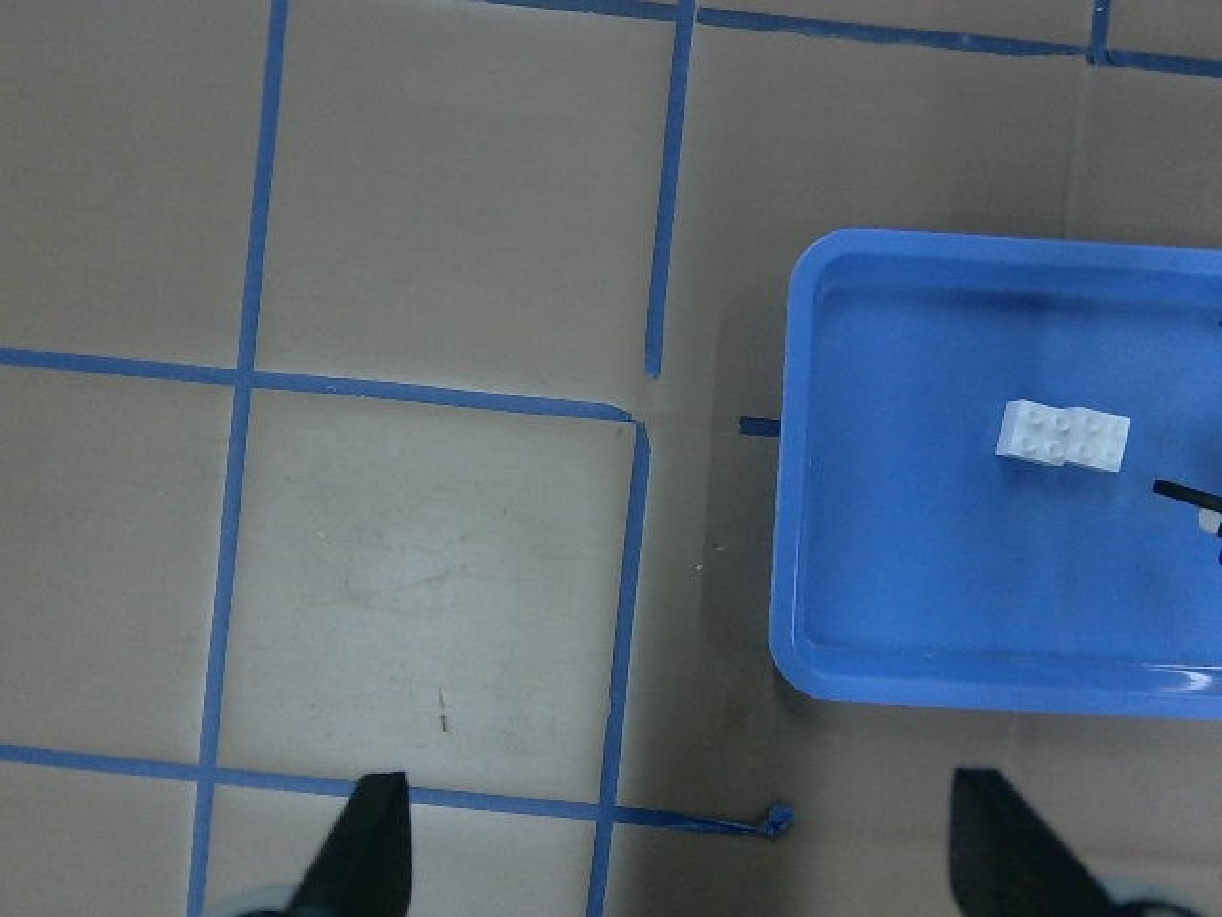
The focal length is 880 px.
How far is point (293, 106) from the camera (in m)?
0.524
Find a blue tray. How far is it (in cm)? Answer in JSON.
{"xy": [951, 574], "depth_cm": 52.5}
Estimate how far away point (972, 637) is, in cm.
52.6
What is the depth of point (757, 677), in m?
0.526
